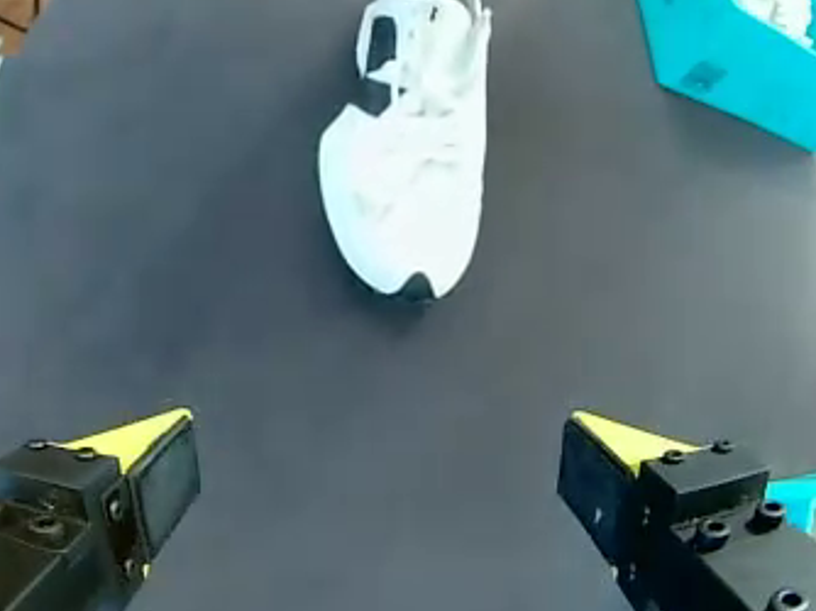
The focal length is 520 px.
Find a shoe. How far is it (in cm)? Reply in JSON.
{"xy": [404, 152], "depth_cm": 32.5}
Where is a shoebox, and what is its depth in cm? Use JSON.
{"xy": [719, 54], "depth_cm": 41.5}
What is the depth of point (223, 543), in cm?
28.1
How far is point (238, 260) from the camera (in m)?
0.35
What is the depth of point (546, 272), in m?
0.38
